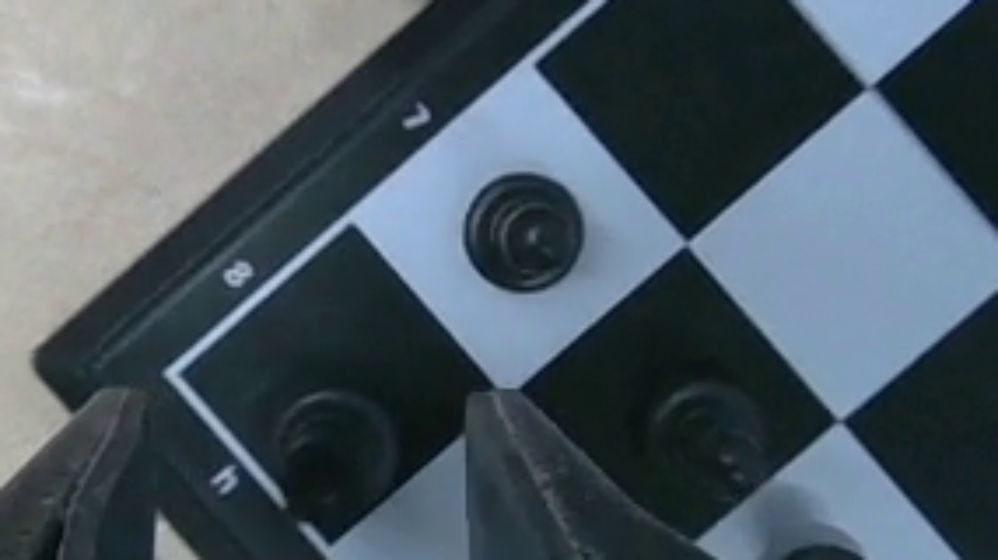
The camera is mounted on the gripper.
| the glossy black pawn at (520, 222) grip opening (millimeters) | 15 |
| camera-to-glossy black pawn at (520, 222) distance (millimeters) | 198 |
